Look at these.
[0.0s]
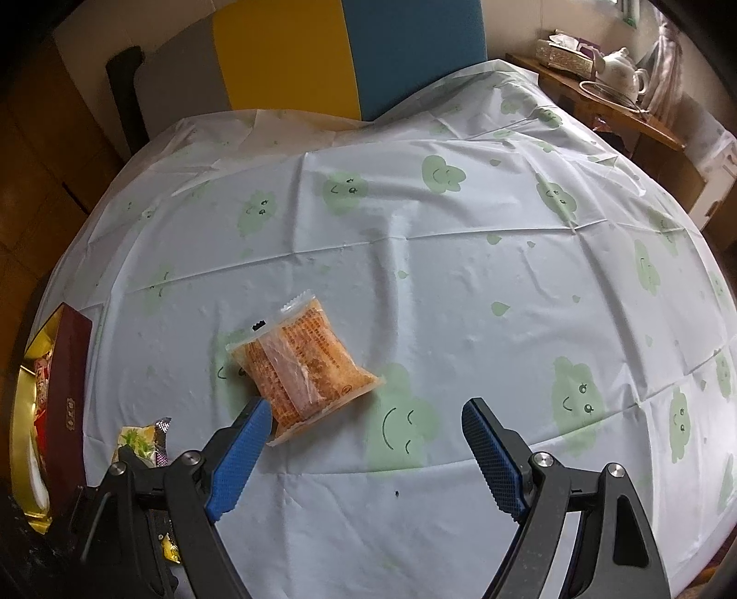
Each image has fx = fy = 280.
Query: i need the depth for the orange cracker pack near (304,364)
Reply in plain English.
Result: The orange cracker pack near (304,364) has a depth from the camera of 0.161 meters.
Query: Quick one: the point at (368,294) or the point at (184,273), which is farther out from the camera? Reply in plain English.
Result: In terms of distance to the camera, between the point at (184,273) and the point at (368,294) the larger belongs to the point at (184,273).
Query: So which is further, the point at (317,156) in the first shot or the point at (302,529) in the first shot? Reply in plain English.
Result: Given the point at (317,156) in the first shot and the point at (302,529) in the first shot, the farther one from the lens is the point at (317,156) in the first shot.
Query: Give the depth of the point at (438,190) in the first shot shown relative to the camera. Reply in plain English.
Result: Along the camera's viewing axis, the point at (438,190) in the first shot shown is 0.240 meters out.
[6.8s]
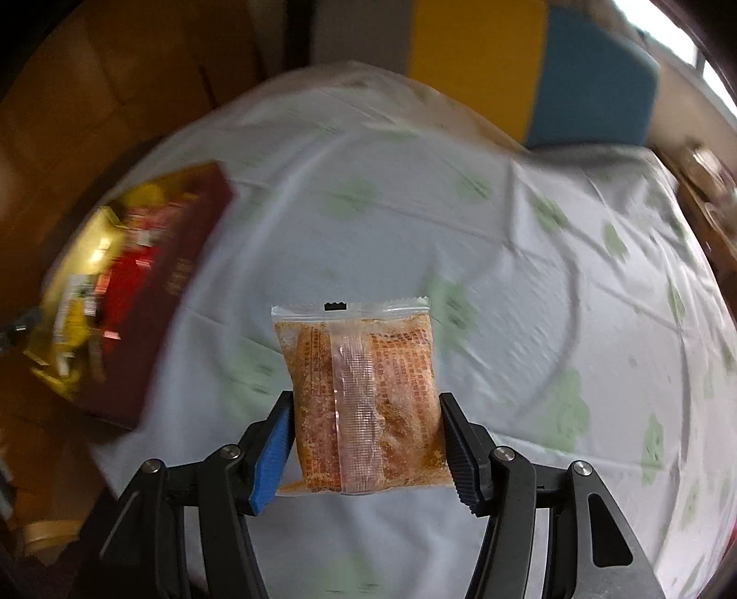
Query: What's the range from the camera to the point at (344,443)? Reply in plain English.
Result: Measured from the camera, the point at (344,443) is 0.093 meters away.
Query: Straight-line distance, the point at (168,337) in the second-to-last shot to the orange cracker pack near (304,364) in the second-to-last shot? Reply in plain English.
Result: The orange cracker pack near (304,364) in the second-to-last shot lies at a distance from the point at (168,337) in the second-to-last shot of about 0.148 meters.
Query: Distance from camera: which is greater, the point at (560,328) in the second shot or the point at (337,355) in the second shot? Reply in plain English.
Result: Looking at the point at (560,328) in the second shot and the point at (337,355) in the second shot, the one further back is the point at (560,328) in the second shot.
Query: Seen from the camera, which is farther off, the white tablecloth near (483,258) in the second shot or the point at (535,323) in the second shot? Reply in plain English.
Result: Looking at the white tablecloth near (483,258) in the second shot and the point at (535,323) in the second shot, the one further back is the white tablecloth near (483,258) in the second shot.
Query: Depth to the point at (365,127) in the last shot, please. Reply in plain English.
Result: The z-distance from the camera to the point at (365,127) in the last shot is 0.332 meters.
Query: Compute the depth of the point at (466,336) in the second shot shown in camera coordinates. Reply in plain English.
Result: Seen from the camera, the point at (466,336) in the second shot shown lies at a depth of 0.189 meters.
